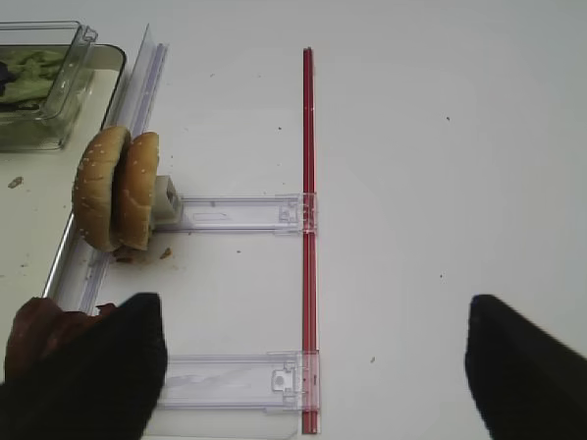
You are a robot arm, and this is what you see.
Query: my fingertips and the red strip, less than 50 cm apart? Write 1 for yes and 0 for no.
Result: 1
